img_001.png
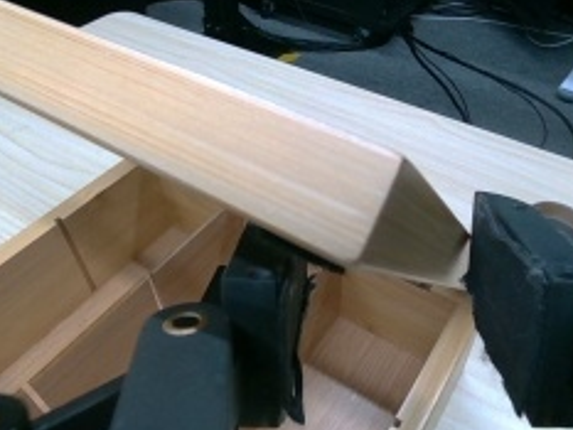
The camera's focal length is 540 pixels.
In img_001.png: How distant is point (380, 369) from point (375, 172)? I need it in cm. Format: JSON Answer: {"result_cm": 26.4}
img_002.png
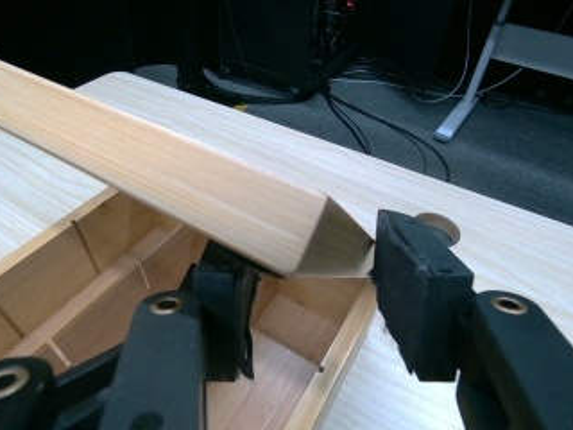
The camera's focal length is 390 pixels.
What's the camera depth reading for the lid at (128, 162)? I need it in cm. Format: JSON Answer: {"result_cm": 7.8}
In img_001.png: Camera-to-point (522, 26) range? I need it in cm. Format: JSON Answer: {"result_cm": 192.0}
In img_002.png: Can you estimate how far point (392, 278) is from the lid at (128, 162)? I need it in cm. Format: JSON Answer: {"result_cm": 6.1}
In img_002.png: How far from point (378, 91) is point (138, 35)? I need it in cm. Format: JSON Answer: {"result_cm": 115.7}
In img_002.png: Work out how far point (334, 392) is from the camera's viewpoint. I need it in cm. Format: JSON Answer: {"result_cm": 25.4}
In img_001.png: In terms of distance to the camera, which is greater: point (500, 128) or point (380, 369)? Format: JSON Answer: {"result": "point (500, 128)"}
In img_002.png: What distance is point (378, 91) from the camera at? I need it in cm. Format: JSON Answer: {"result_cm": 198.4}
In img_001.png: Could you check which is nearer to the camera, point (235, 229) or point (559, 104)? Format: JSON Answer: {"result": "point (235, 229)"}
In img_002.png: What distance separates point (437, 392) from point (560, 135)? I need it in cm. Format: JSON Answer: {"result_cm": 192.9}
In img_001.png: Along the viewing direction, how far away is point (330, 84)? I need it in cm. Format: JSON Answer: {"result_cm": 52.7}
